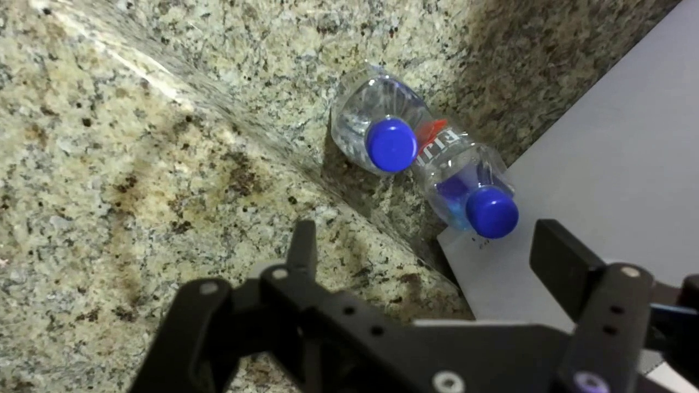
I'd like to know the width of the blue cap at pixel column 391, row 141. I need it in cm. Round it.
3
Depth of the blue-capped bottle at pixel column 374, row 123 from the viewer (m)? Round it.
0.24
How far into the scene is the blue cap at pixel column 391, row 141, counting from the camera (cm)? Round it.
23
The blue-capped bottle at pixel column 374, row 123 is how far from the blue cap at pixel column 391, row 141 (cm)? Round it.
2
